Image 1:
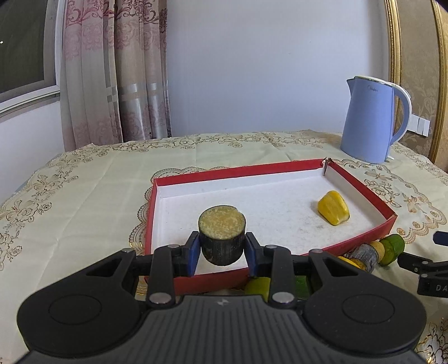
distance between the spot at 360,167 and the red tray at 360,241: 32.5 cm.
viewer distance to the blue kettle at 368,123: 43.5 cm.
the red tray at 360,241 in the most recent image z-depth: 19.1 cm.
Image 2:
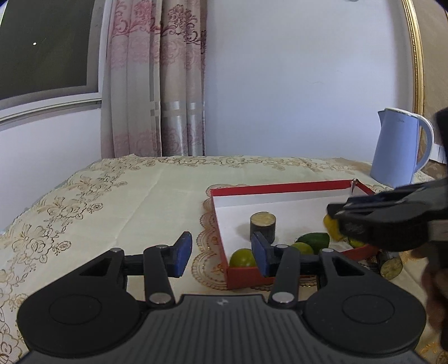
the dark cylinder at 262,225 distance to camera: 25.3 cm.
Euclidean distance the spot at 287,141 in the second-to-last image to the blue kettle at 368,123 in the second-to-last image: 24.5 cm.
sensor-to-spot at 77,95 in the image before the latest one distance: 61.9 cm.
